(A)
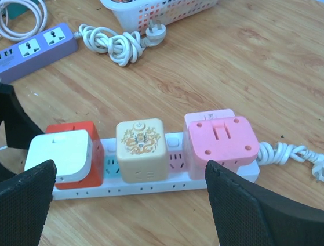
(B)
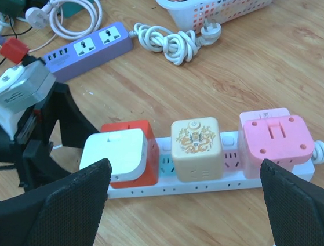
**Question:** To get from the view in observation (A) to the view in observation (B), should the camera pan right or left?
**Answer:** Left

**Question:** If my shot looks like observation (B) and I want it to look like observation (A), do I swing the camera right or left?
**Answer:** Right

